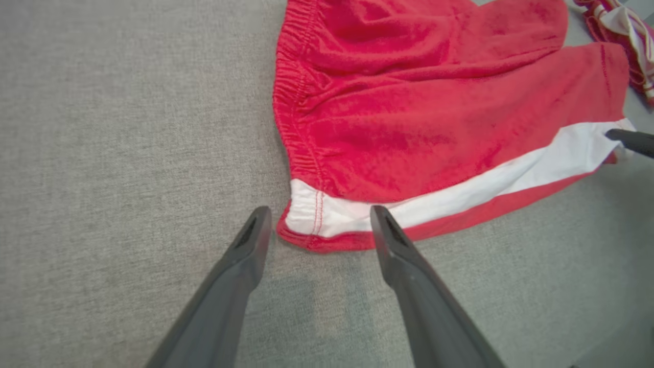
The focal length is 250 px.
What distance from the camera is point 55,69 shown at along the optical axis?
140 millimetres

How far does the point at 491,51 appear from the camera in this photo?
0.168 meters

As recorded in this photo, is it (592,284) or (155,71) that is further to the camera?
(592,284)

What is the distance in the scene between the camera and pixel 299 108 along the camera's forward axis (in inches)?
5.63

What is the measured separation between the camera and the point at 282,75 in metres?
0.138

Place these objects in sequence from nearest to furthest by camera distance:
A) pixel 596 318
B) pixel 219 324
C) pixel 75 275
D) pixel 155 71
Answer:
1. pixel 219 324
2. pixel 75 275
3. pixel 155 71
4. pixel 596 318

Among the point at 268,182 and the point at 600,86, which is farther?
the point at 600,86

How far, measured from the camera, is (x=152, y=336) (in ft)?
0.362

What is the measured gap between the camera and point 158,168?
0.132 meters

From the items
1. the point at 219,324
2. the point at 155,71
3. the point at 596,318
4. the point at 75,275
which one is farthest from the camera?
the point at 596,318

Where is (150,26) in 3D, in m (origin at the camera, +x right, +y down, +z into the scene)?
(-0.120, -0.116, 0.165)

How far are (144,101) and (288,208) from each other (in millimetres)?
112

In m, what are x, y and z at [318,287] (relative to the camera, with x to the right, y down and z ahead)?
(-0.005, 0.049, 0.133)

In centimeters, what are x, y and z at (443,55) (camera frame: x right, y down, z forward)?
(7.9, -9.5, 16.7)

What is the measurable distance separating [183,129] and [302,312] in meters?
0.121

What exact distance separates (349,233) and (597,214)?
0.232m

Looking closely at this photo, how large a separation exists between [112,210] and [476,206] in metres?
0.199

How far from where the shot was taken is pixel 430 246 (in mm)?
155

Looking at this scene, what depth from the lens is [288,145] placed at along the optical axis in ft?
0.420

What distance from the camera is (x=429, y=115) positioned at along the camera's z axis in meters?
0.143

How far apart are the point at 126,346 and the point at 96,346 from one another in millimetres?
13

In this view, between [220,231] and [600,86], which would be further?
[600,86]

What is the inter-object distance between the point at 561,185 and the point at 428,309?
7.47 inches
